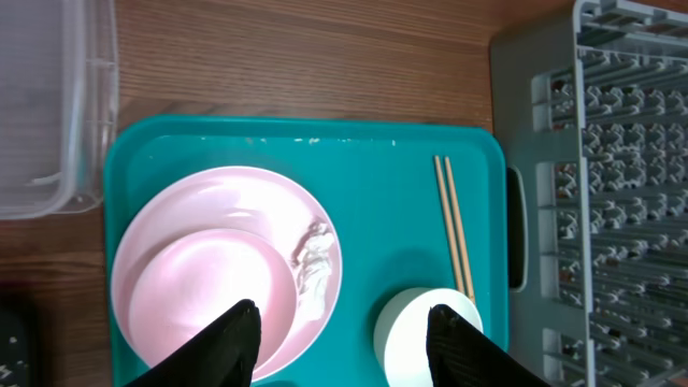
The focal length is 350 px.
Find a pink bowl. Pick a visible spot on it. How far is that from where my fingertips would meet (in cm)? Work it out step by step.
Where the fingertips would meet: pixel (341, 318), depth ≈ 9.5 cm
Pink bowl: pixel (220, 268), depth ≈ 30.0 cm
Forward = object depth - fingertip depth = 30.0 - 9.5 = 20.5 cm
Right of the fingertips ≈ -10.6 cm
Down from the fingertips ≈ 3.0 cm
Total distance = sqrt(forward^2 + right^2 + down^2) = sqrt(20.5^2 + (-10.6)^2 + 3.0^2) = 23.3 cm
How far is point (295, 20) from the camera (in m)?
0.33
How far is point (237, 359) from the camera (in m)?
0.08
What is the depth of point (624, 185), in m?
0.51
